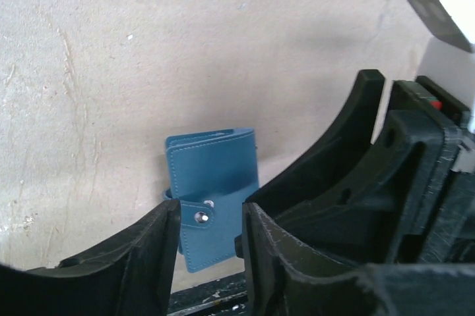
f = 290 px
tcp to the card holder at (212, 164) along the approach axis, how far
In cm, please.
6 cm.
